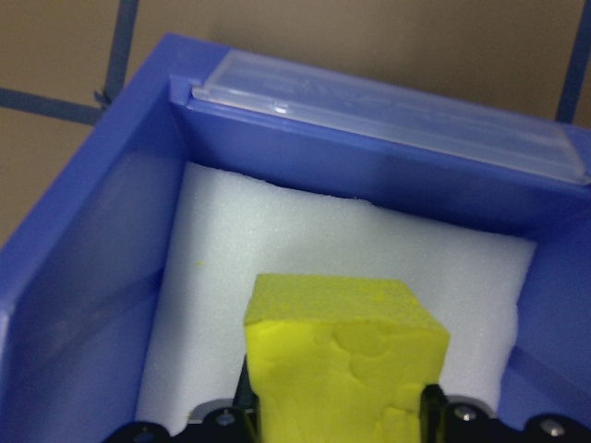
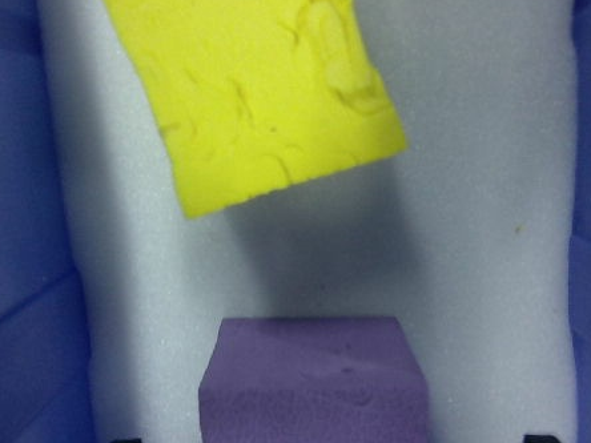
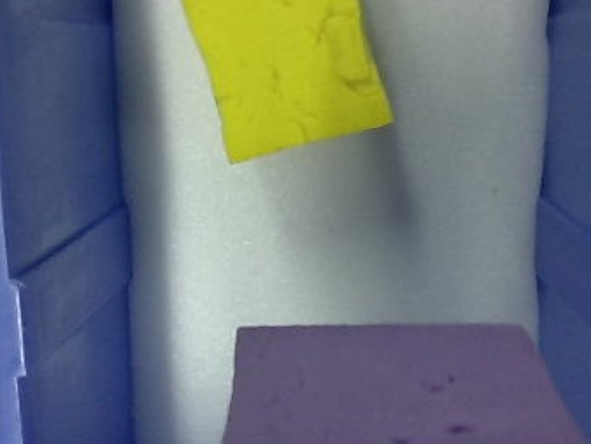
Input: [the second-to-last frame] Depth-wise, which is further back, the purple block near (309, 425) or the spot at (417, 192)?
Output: The spot at (417, 192)
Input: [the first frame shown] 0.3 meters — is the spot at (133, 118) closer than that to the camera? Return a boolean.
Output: True
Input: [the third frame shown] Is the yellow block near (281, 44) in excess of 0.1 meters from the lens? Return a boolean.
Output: True
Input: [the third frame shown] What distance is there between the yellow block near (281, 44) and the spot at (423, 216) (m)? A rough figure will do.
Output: 0.11 meters
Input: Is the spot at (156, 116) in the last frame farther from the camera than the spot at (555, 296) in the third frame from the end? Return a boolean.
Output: True
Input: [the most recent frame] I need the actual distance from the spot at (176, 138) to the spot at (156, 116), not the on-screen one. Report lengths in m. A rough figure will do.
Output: 0.01 meters
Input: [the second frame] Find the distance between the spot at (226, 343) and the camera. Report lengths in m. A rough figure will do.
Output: 0.19 meters
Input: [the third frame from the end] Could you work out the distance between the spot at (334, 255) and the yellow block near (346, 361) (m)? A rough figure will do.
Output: 0.08 meters
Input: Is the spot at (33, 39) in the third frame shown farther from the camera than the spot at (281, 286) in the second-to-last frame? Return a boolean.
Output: True
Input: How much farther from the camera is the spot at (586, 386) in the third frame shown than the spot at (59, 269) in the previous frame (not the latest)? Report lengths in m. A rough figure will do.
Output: 0.07 meters
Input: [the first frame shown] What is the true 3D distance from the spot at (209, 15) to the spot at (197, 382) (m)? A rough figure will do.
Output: 0.18 meters
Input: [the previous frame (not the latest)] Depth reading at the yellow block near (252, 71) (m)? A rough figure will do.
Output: 0.14 meters
